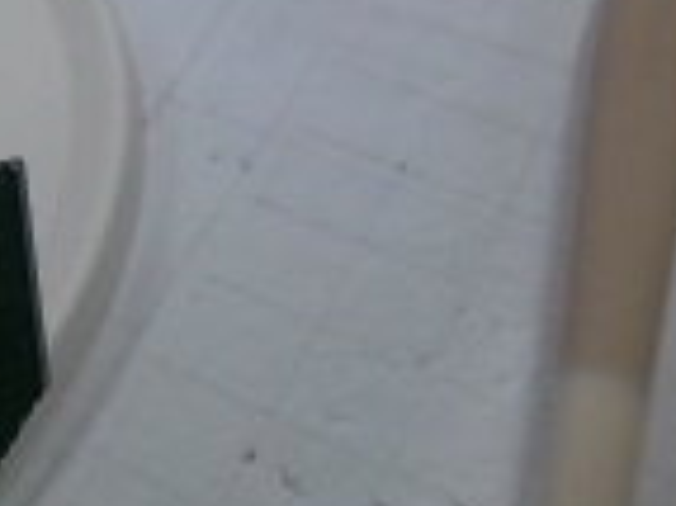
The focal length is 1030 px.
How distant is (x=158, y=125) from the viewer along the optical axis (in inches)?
8.89

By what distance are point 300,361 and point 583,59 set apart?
0.10 meters

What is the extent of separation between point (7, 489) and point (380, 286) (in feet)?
0.25

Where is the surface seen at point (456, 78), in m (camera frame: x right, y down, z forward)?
(0.027, -0.040, 0.228)

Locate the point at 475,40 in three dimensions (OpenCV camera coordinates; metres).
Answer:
(0.032, -0.049, 0.233)

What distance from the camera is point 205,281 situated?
0.677 feet

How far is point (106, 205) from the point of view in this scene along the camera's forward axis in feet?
0.67

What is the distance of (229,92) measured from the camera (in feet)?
0.75

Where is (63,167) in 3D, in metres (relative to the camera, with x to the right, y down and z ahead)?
(-0.055, -0.017, 0.209)

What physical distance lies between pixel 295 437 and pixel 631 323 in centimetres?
6.5

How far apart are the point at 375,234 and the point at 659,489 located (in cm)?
7.2

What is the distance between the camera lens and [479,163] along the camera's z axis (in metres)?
0.22

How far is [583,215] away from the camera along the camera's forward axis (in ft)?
0.65

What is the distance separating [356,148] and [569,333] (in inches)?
2.39

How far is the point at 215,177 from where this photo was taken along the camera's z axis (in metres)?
0.22

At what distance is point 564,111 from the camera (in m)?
0.22

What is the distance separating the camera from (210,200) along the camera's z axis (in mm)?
215
